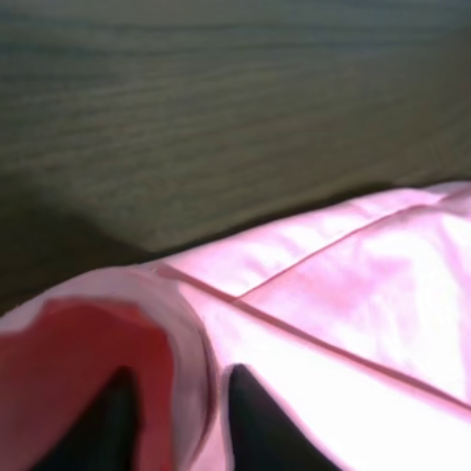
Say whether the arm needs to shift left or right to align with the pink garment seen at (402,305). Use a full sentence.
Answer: Relative to my fingers, the pink garment seen at (402,305) is on my right.
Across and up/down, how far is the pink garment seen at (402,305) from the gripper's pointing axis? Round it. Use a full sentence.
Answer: The alignment correction needed for the pink garment seen at (402,305) in the gripper frame is 9 centimetres to the right and 3 centimetres down.
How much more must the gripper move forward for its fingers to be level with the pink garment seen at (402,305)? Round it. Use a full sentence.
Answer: Only counting the approach direction, the pink garment seen at (402,305) is forward of the fingertip plane by 7 centimetres.
